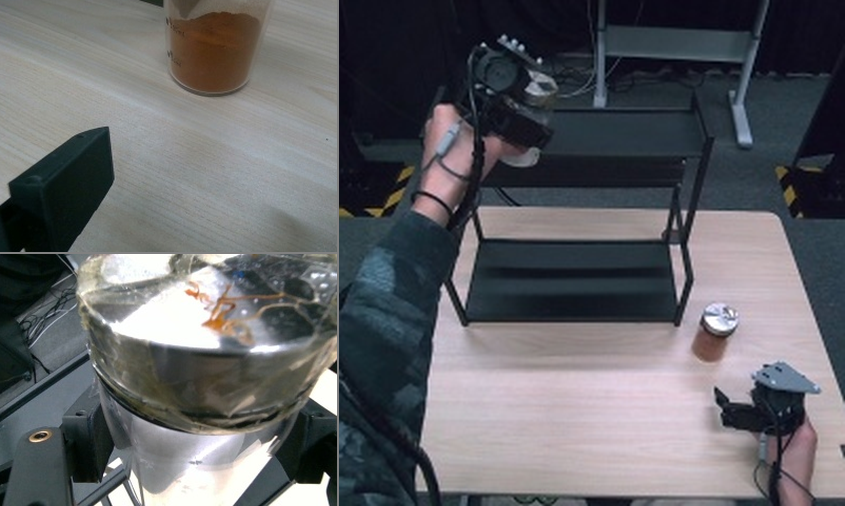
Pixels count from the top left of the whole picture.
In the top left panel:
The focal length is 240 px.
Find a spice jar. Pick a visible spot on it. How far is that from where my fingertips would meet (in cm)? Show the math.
Where the fingertips would meet: pixel (222, 133), depth ≈ 11.2 cm
Spice jar: pixel (216, 40), depth ≈ 16.2 cm
Forward = object depth - fingertip depth = 16.2 - 11.2 = 5.0 cm
Right of the fingertips ≈ 0.0 cm
Down from the fingertips ≈ -6.1 cm
Distance = √(forward² + right² + down²) = √(5.0² + 0.0² + (-6.1)²) = 7.9 cm
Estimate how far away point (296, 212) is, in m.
0.14
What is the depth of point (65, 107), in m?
0.18
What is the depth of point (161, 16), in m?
0.27
